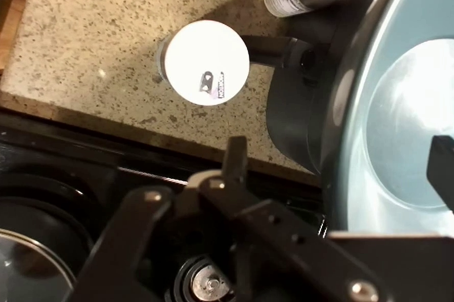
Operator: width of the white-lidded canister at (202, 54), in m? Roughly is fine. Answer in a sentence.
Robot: The real-world width of the white-lidded canister at (202, 54) is close to 0.08m.
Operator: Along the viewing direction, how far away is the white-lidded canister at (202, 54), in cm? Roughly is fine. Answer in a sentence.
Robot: The white-lidded canister at (202, 54) sits 37cm from the camera.
